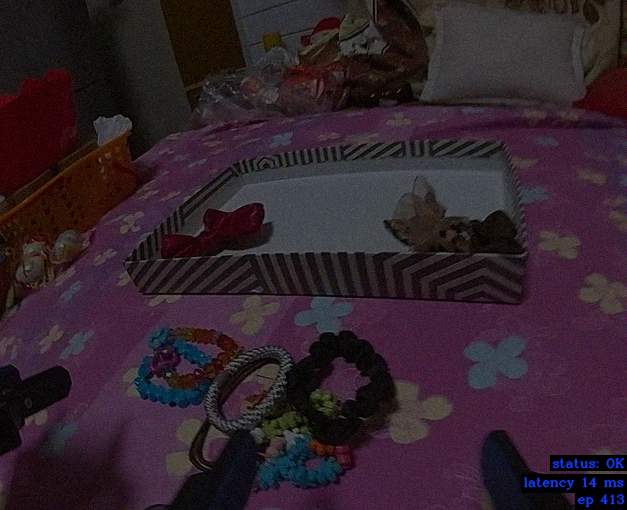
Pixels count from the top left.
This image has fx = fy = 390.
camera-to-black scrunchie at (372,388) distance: 17.2 centimetres
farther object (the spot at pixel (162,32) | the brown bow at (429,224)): the spot at pixel (162,32)
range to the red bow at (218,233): 36.0 centimetres
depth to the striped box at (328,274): 25.3 centimetres
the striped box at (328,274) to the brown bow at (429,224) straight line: 7.2 centimetres
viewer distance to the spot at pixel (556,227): 28.0 centimetres
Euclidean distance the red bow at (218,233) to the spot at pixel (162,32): 152.0 centimetres
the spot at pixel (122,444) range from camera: 20.1 centimetres
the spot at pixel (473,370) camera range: 18.5 centimetres
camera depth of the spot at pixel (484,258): 20.5 centimetres
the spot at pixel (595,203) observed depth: 30.3 centimetres
